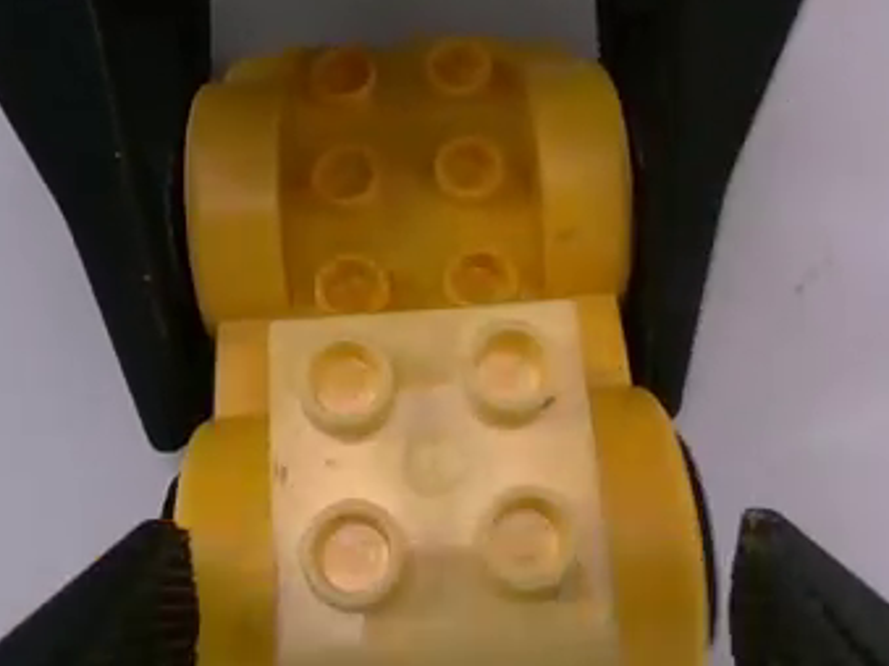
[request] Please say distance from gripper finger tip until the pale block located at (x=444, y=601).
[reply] 5 mm
